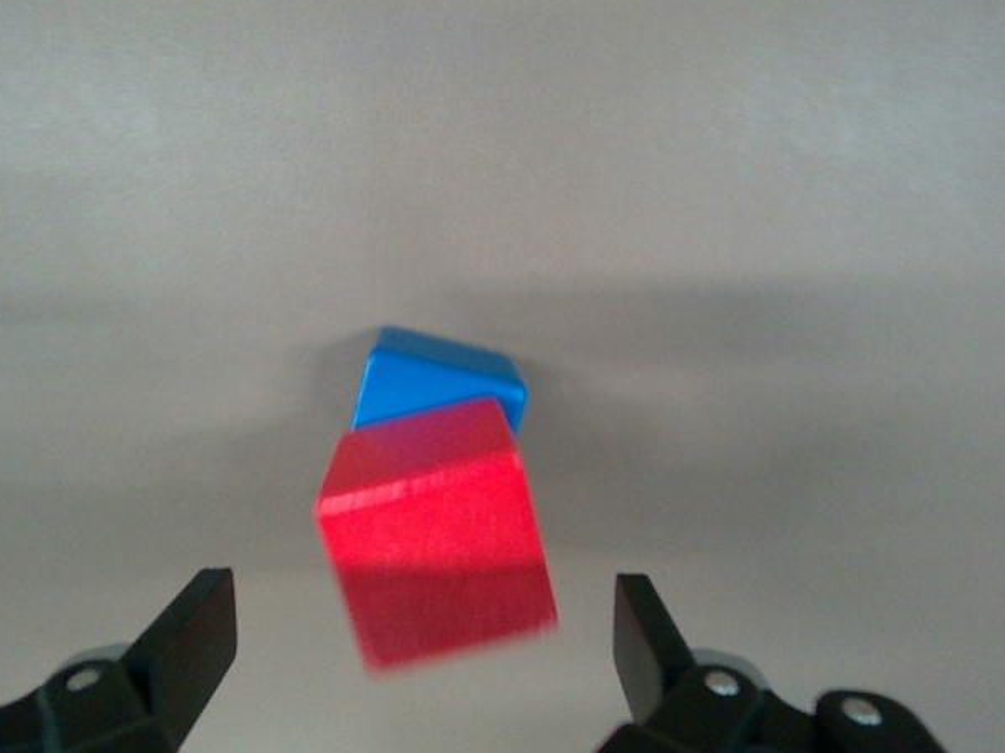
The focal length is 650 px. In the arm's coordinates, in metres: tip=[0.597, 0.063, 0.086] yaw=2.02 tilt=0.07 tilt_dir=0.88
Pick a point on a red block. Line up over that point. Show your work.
Red block: at (423, 511)
Going straight down, the gripper lands at: (431, 589)
Offset right in the image ≈ 0.000 m
Offset up in the image ≈ 0.028 m
Image right, in the arm's axes = (cos(yaw), sin(yaw)) = (cos(2.02), sin(2.02)) = (-0.434, 0.901)
Image up, in the arm's axes = (-sin(yaw), cos(yaw)) = (-0.901, -0.434)
Move = offset right * image right + offset up * image up = 0.000 * (-0.434, 0.901) + 0.028 * (-0.901, -0.434) = (-0.025, -0.012) m
Goal = tip + move = (0.597, 0.063) + (-0.025, -0.012) = (0.572, 0.051) m
Length of the move = sqrt((-0.025)^2 + (-0.012)^2) = 0.028 m
Lined up before moving (within 0.02 m)? 0.028 >= 0.02, so no
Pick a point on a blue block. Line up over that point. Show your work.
Blue block: at (415, 372)
Going straight down, the gripper lands at: (431, 589)
Offset right in the image ≈ -0.004 m
Offset up in the image ≈ 0.049 m
Image right, in the arm's axes = (cos(yaw), sin(yaw)) = (cos(2.02), sin(2.02)) = (-0.434, 0.901)
Image up, in the arm's axes = (-sin(yaw), cos(yaw)) = (-0.901, -0.434)
Move = offset right * image right + offset up * image up = -0.004 * (-0.434, 0.901) + 0.049 * (-0.901, -0.434) = (-0.042, -0.025) m
Goal = tip + move = (0.597, 0.063) + (-0.042, -0.025) = (0.555, 0.038) m
Length of the move = sqrt((-0.042)^2 + (-0.025)^2) = 0.049 m
Lined up before moving (within 0.02 m)? 0.049 >= 0.02, so no
